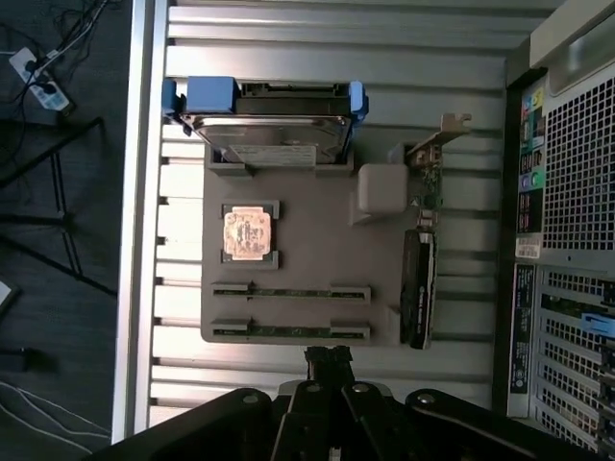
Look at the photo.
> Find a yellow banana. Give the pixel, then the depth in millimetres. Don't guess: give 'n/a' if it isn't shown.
n/a
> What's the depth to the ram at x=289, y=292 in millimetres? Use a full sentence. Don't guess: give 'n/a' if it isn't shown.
The depth of the ram at x=289, y=292 is 351 millimeters.
